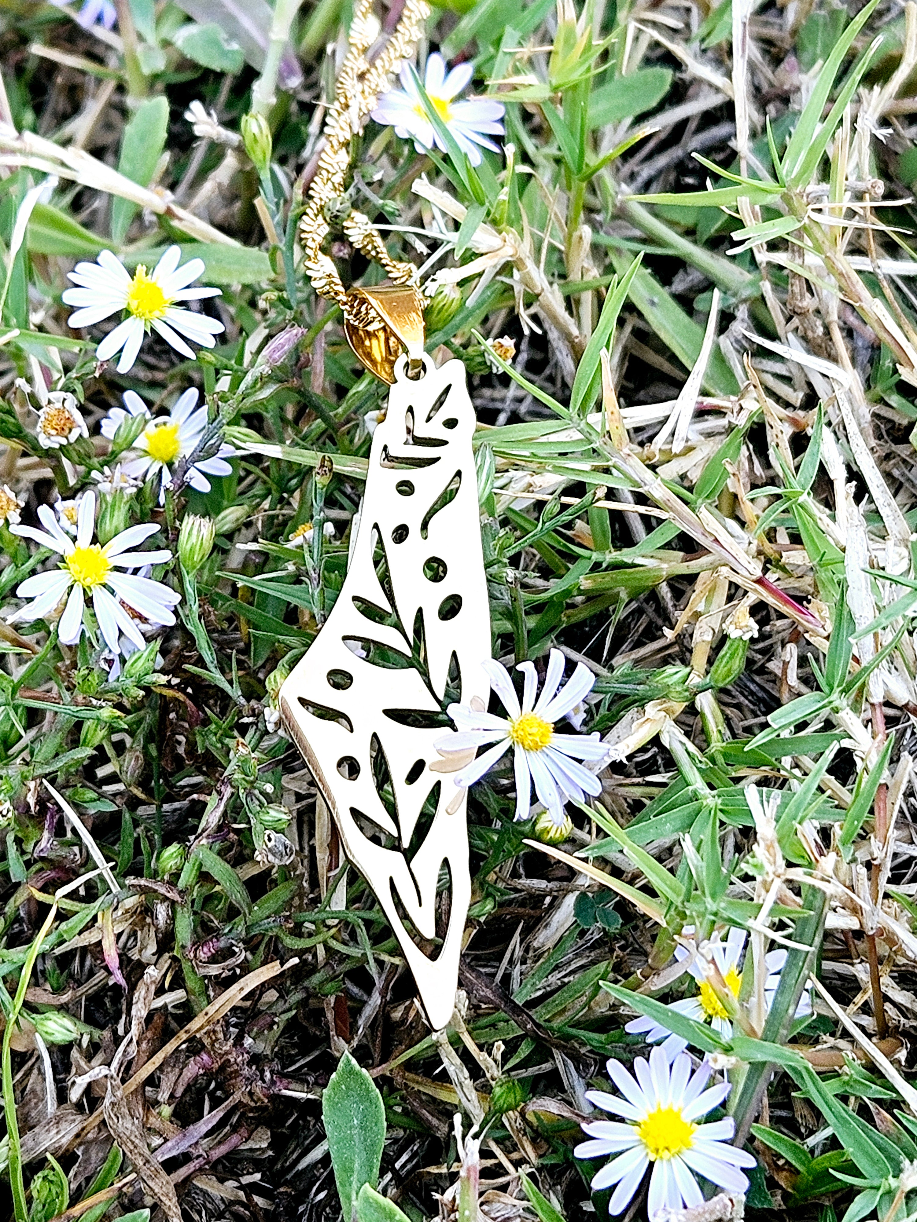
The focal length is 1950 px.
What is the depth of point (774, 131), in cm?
20.8
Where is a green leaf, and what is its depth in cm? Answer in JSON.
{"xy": [598, 344], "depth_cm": 17.1}
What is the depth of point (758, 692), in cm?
18.2
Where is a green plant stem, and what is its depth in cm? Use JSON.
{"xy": [782, 1008], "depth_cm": 14.9}
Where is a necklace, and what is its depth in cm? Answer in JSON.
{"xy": [398, 579], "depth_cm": 16.8}
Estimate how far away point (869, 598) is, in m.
0.163
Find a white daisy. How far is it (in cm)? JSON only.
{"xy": [708, 995], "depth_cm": 15.7}
